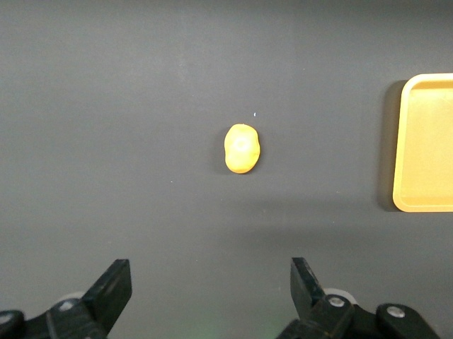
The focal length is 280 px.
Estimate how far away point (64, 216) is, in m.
0.59
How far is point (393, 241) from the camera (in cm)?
58.2
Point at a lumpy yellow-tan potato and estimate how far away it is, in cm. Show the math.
Position in the image: (243, 150)
Opposite edges: (242, 123), (242, 173)
Apparent span = 173 - 123 = 50 px
True span ~ 9.4 cm
Depth = focal length * true span / apparent span = 280 * 9.4 / 50 = 52.6 cm
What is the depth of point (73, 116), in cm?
55.2
